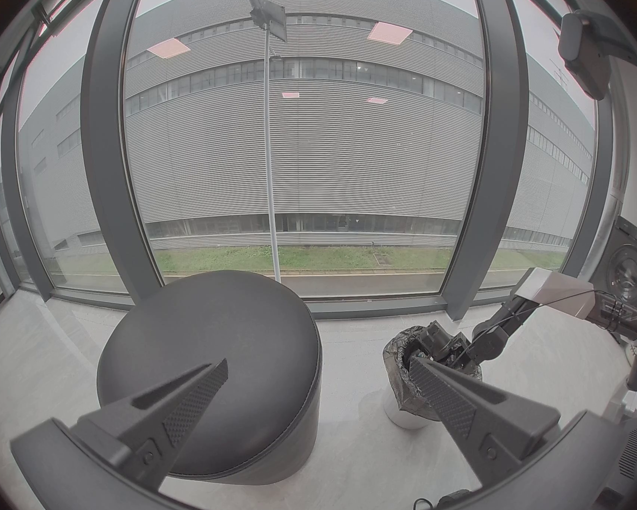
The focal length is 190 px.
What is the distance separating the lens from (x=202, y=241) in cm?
72.4

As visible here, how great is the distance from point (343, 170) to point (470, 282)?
704 millimetres

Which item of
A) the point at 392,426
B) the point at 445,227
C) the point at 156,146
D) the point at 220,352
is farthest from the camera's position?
the point at 445,227

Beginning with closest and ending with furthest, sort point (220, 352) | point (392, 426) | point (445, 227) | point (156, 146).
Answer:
point (220, 352), point (392, 426), point (156, 146), point (445, 227)

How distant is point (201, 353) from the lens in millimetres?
181

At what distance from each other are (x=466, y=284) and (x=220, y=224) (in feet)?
3.510

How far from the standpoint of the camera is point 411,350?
1.441 feet

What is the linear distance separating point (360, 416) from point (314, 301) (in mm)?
511

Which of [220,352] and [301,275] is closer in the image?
[220,352]

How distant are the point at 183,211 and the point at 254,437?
2.611ft

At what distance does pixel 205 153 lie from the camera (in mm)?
576

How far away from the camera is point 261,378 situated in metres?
0.167

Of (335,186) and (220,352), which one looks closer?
(220,352)

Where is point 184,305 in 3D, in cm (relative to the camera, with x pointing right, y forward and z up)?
(-19.6, 24.3, -7.2)

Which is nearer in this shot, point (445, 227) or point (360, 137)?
point (360, 137)

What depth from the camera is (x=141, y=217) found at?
25.17 inches

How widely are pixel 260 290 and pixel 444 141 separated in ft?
2.640

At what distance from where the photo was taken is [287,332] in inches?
8.78

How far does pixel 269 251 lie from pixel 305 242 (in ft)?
0.551

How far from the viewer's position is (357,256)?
2.609 feet

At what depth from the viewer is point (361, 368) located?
612mm

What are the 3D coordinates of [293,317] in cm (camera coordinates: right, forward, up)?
(-3.3, 24.6, -8.3)

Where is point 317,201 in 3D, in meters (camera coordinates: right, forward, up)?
(-0.005, 0.687, 0.193)
